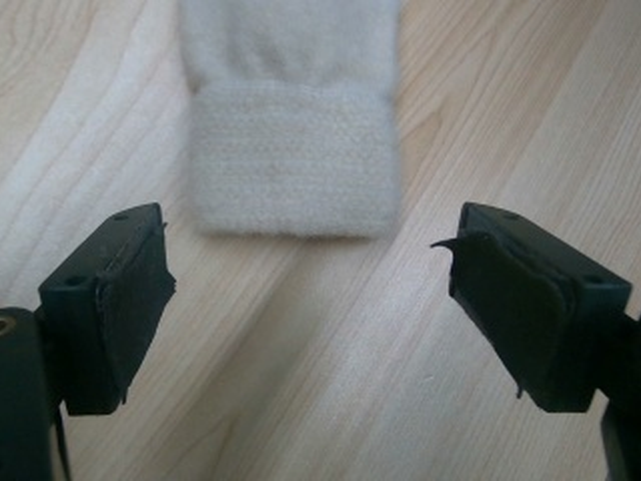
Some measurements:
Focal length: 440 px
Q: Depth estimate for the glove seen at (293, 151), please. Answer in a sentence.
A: The depth is 0.150m.
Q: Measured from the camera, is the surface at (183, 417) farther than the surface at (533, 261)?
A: yes
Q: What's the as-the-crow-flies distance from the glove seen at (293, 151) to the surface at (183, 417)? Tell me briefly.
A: About 0.096m, straight-line.
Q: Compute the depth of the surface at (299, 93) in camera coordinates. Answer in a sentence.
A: I'd say 0.155m.
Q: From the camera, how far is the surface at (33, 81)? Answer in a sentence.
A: The depth is 0.153m.
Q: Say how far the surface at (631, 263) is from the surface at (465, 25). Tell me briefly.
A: Around 0.125m, point to point.
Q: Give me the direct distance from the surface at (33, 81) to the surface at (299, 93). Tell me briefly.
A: Around 0.100m.
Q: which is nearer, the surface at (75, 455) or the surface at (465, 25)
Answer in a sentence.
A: That would be the surface at (75, 455).
